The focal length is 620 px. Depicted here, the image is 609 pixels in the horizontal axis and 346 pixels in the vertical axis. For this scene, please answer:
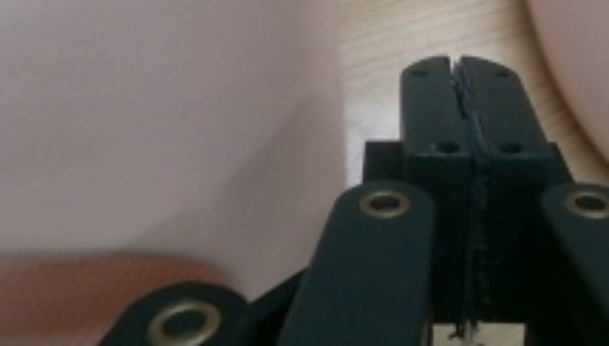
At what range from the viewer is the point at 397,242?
2.72 inches

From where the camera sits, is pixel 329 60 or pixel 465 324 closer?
pixel 465 324

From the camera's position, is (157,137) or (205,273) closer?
(205,273)

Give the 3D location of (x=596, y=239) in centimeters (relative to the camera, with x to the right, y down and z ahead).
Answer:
(3.3, 0.8, 6.5)

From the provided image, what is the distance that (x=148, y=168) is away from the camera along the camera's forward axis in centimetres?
14.7

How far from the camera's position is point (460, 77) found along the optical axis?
0.107 m

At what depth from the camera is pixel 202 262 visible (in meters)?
0.132

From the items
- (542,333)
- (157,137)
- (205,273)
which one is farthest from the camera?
(157,137)

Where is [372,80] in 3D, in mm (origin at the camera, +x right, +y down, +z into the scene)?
(18, -24, 158)

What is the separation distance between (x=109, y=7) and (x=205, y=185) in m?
0.053

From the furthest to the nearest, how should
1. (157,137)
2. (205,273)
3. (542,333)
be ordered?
(157,137), (205,273), (542,333)

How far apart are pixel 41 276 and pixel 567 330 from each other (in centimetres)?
10.9

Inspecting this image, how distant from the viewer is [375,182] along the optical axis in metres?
0.081

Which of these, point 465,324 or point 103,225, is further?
point 103,225

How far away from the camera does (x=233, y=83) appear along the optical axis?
0.156m

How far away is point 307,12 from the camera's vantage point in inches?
6.49

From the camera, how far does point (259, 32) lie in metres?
0.162

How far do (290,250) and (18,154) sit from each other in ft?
0.193

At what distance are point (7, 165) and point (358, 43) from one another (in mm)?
84

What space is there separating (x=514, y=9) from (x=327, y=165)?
0.074 metres

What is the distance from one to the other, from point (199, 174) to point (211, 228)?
0.046 ft

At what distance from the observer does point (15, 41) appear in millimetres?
150

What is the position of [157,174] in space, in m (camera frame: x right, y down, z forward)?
(-0.032, 0.000, 0.147)
